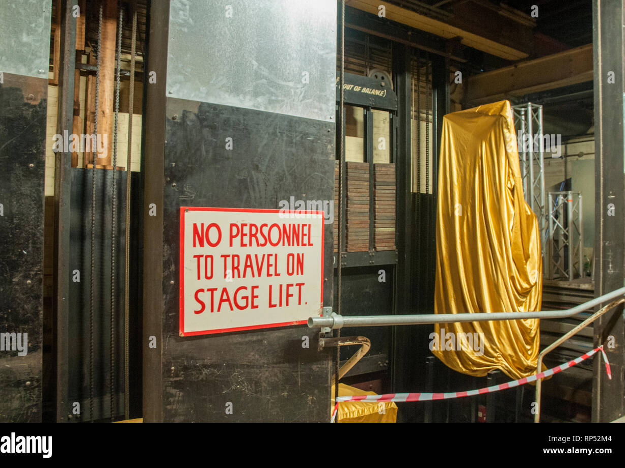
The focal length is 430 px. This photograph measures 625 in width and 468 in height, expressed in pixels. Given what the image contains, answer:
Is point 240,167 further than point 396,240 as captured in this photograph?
No

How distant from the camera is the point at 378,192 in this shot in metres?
4.65

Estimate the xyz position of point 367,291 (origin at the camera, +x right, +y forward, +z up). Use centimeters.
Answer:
(61, 485, -65)

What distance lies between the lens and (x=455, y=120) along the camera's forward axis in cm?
464

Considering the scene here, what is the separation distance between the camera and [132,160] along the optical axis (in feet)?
12.5

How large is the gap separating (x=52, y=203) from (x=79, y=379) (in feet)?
4.41

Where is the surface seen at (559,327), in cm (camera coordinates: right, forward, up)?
(285, 499, -108)

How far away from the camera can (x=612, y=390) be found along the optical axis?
10.5 ft

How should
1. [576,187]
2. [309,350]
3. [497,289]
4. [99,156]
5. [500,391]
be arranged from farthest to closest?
[576,187] > [500,391] > [497,289] > [99,156] > [309,350]

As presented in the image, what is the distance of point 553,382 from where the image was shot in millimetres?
4948

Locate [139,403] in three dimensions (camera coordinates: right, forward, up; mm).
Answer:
(-1339, 3289, -1313)

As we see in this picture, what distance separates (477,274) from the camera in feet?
14.4

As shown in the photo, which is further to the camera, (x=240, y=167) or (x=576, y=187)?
(x=576, y=187)

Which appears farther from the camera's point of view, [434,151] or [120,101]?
[434,151]

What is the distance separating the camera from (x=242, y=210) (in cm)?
190

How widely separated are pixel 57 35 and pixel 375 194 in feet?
10.4

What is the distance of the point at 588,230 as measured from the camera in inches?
244

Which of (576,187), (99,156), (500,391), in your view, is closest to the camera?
(99,156)

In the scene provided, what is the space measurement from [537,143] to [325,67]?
14.4 feet

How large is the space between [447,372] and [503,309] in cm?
142

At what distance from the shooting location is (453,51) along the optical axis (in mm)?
5371

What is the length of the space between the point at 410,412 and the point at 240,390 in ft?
12.4

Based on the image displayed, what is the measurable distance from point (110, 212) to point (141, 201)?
0.80 feet
